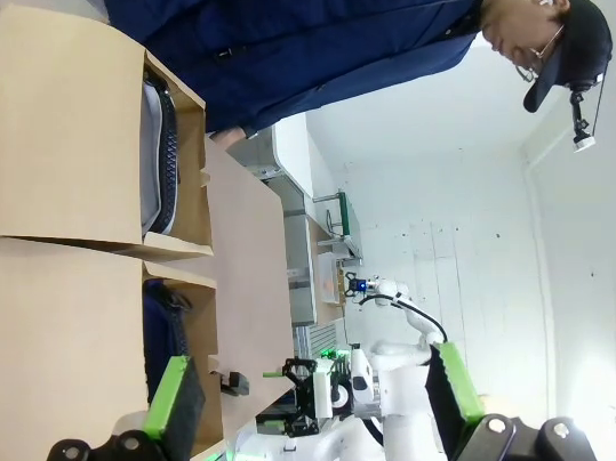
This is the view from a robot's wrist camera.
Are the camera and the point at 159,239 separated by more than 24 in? No
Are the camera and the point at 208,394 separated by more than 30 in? No
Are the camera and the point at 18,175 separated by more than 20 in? No
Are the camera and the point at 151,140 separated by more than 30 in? No
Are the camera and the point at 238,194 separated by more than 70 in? No
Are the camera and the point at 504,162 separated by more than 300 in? No
